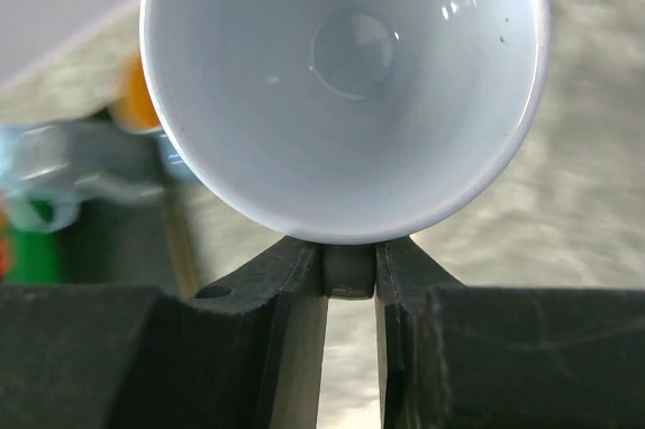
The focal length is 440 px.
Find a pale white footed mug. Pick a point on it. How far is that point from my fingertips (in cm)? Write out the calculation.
Where the fingertips would meet: at (352, 212), depth ≈ 14.9 cm
Pale white footed mug: at (343, 58), depth ≈ 13.1 cm
Forward = object depth - fingertip depth = 13.1 - 14.9 = -1.8 cm
Right of the fingertips ≈ -0.2 cm
Down from the fingertips ≈ -4.8 cm
Straight-line distance = √(forward² + right² + down²) = √((-1.8)² + (-0.2)² + (-4.8)²) = 5.1 cm
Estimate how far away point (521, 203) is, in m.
0.358
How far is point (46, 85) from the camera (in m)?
0.586
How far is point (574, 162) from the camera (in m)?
0.348
